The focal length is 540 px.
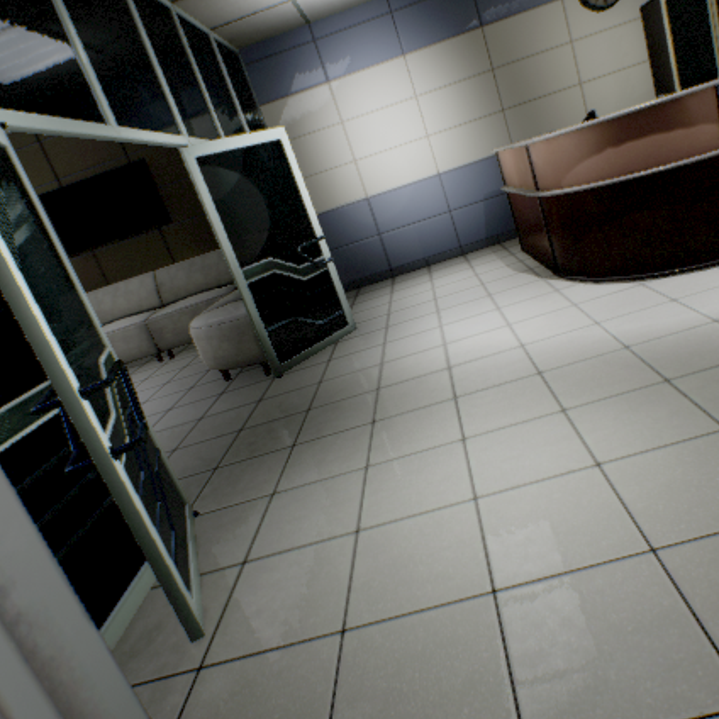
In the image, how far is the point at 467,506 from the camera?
216cm

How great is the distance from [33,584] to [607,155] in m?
3.98

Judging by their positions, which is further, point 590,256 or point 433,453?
point 590,256

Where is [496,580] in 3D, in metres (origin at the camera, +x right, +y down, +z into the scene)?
(0.44, 0.70, 1.75)

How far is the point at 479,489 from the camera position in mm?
2227

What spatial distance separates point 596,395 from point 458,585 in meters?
1.26

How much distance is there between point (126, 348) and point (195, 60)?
365 cm

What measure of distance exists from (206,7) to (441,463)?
16.3 feet

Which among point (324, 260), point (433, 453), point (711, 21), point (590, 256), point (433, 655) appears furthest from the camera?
point (711, 21)

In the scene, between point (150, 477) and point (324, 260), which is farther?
point (324, 260)

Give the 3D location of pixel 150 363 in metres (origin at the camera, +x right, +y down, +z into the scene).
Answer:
(-2.73, 0.03, 7.47)

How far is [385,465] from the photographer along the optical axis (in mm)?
2689

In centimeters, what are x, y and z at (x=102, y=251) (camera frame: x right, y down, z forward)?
(-347, -150, 769)

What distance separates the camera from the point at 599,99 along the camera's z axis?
6.42 m

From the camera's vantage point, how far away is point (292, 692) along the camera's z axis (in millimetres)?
1666

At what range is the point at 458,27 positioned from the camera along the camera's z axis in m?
6.32

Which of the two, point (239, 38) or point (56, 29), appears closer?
point (56, 29)

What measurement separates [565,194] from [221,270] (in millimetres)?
4770

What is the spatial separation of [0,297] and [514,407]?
2.27 m

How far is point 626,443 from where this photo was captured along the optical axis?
7.01 feet

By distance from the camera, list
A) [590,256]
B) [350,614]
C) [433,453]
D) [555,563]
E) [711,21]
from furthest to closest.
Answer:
[711,21] → [590,256] → [433,453] → [350,614] → [555,563]

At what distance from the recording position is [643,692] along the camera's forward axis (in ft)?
4.14

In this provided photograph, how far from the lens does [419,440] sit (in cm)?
280
